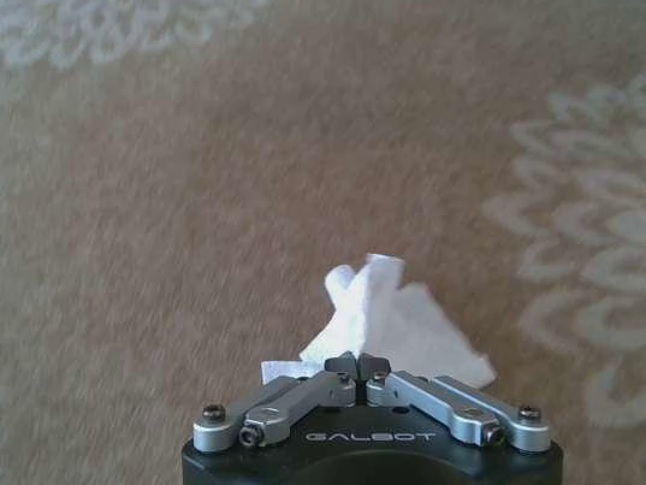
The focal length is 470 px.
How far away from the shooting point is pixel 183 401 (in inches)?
10.49

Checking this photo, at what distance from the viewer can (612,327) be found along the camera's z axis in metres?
0.287

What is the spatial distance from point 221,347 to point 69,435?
0.307 ft

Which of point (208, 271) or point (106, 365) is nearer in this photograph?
point (106, 365)

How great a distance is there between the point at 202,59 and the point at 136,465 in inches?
14.85

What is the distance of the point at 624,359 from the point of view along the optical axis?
0.274 metres

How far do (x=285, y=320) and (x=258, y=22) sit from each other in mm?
366

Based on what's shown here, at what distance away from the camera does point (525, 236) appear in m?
0.334

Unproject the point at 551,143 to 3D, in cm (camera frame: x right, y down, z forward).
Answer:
(19.3, -8.3, 39.4)

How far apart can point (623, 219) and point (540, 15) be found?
0.299 meters

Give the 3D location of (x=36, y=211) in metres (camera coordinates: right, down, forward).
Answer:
(-0.216, -0.023, 0.357)

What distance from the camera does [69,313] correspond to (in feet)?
0.991

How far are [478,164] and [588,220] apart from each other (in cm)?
9.3

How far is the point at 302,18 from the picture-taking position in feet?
1.707

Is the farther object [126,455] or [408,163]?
[408,163]

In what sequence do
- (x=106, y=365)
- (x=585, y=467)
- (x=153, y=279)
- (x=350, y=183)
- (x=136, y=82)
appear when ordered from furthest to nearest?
(x=136, y=82) > (x=350, y=183) > (x=153, y=279) > (x=106, y=365) > (x=585, y=467)

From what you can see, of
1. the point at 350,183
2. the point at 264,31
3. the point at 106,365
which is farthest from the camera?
the point at 264,31

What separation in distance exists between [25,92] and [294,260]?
325mm

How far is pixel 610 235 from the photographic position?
13.10 inches

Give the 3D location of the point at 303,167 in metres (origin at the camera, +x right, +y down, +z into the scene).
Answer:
(-0.015, -0.060, 0.381)

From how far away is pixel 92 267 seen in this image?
1.062 ft

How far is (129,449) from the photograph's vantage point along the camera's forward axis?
25.0 centimetres
